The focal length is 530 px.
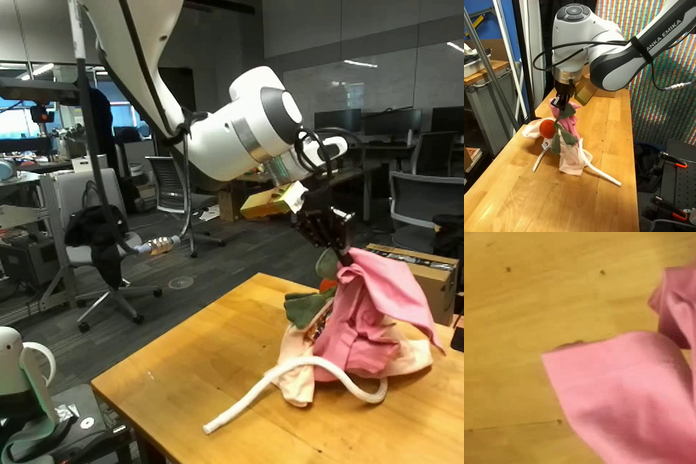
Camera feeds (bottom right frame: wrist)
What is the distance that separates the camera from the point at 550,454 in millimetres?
626

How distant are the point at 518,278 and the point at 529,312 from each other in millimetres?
34

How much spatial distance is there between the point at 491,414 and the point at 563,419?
0.095 meters

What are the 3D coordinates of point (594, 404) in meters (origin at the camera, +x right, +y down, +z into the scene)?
(0.006, 0.025, 0.239)

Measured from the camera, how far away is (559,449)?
612 mm

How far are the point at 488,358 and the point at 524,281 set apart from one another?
11.6cm

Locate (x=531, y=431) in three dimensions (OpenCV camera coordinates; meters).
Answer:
(-0.052, 0.094, 0.618)

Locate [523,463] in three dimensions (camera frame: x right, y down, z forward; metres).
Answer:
(-0.066, 0.139, 0.660)

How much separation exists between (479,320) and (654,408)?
360 mm

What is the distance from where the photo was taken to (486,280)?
523 mm

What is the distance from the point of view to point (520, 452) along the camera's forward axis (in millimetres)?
650

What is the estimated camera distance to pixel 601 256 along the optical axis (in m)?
0.446

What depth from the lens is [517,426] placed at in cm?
62.5

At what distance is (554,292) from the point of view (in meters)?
0.491

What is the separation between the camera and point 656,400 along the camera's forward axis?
222 millimetres

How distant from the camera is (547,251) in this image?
1.546ft
